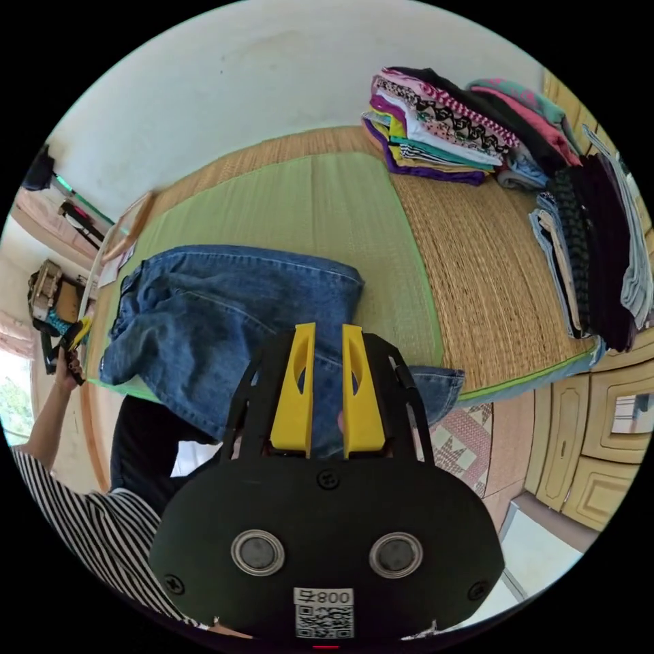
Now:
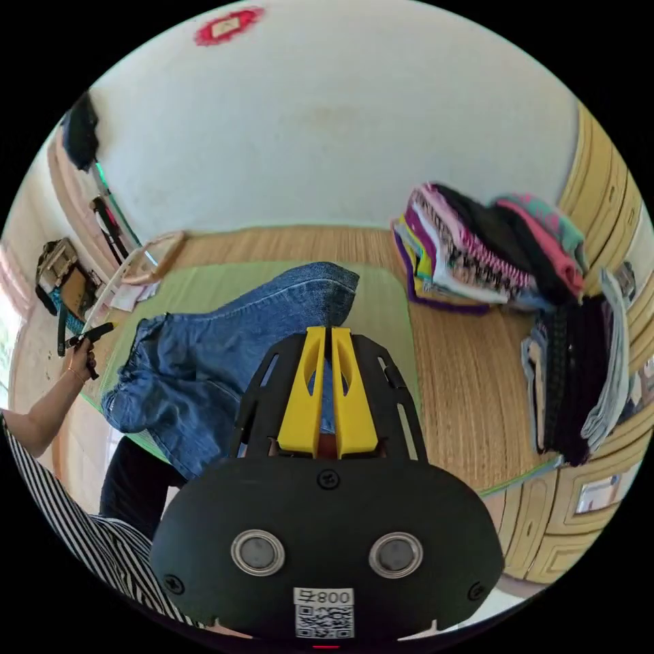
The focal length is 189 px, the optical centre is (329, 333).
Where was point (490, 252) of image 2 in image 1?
[461, 104]
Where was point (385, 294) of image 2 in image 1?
[363, 170]
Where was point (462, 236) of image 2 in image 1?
[421, 87]
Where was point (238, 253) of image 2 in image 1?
[205, 183]
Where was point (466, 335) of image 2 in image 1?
[463, 200]
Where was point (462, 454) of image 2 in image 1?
[490, 324]
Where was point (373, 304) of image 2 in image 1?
[350, 180]
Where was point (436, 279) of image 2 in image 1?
[411, 137]
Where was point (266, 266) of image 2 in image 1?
[232, 182]
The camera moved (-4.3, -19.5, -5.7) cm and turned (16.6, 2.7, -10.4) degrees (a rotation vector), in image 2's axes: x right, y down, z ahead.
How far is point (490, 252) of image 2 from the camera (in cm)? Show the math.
Same point in image 1: (461, 104)
Lens distortion: too large to triangulate
Estimated depth ~ 35.7 cm
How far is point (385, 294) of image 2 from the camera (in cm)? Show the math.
Same point in image 1: (363, 170)
Lens distortion: too large to triangulate
Estimated depth ~ 65.1 cm
